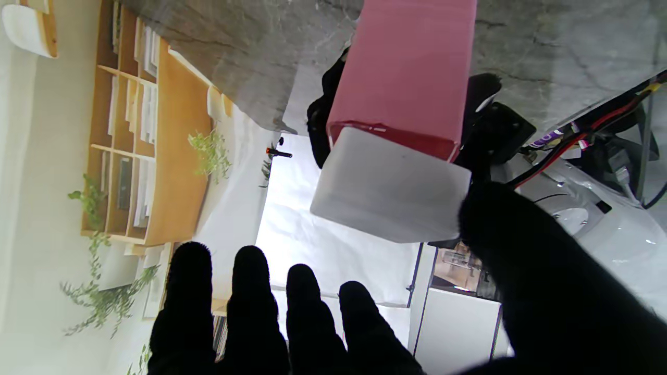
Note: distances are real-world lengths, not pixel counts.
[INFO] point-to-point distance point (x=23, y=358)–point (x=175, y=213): 26 cm
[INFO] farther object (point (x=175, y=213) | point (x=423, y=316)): point (x=423, y=316)
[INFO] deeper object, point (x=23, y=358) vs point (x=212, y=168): point (x=212, y=168)
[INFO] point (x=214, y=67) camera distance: 56 cm
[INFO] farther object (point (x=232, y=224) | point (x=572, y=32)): point (x=232, y=224)
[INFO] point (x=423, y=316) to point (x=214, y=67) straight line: 383 cm
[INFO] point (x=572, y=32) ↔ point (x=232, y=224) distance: 74 cm
